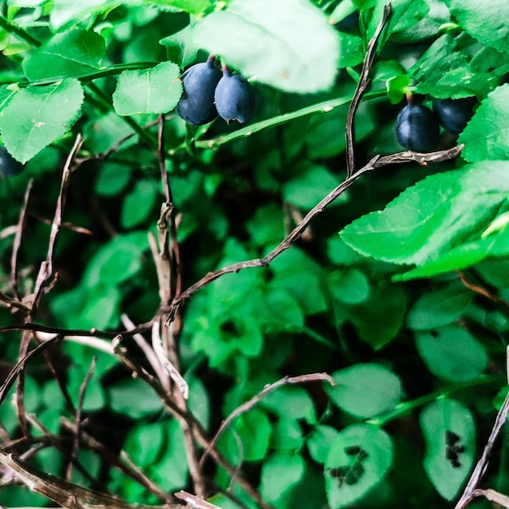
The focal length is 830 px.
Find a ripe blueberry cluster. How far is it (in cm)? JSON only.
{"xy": [430, 121], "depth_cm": 12.9}
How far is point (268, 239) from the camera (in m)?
0.18
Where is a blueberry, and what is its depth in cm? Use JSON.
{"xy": [199, 93], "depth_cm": 12.6}
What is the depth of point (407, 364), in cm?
17.3
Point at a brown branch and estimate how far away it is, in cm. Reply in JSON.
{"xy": [311, 215], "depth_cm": 12.2}
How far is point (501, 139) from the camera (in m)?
0.12
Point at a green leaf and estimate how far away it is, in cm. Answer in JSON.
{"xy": [439, 446], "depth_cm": 14.1}
